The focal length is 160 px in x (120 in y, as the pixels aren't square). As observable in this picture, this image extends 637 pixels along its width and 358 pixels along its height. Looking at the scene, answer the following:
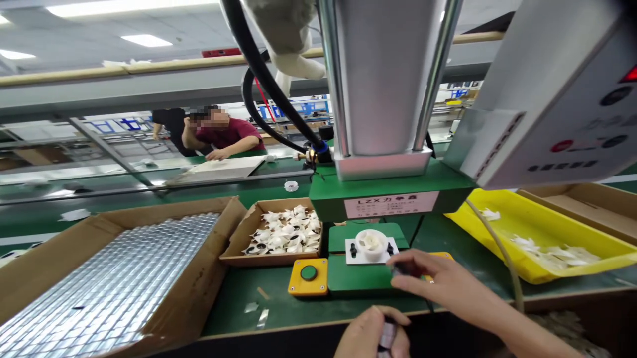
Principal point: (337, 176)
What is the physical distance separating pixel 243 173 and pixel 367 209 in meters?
0.885

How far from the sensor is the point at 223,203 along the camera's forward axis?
476 millimetres

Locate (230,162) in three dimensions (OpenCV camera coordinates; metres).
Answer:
(-0.649, -0.114, 0.959)

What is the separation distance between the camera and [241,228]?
1.301 feet

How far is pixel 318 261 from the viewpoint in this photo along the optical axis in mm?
310

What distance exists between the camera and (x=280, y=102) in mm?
90

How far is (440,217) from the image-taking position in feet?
1.434

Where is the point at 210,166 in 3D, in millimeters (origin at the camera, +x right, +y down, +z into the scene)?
(-737, -75, 916)

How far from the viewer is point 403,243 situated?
0.328 m

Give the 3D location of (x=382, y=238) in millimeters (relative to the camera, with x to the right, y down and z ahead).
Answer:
(84, 150, 286)

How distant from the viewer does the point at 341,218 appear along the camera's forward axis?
0.131 metres

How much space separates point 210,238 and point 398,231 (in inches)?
15.68

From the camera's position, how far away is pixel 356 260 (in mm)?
294

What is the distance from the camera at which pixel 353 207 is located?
122mm
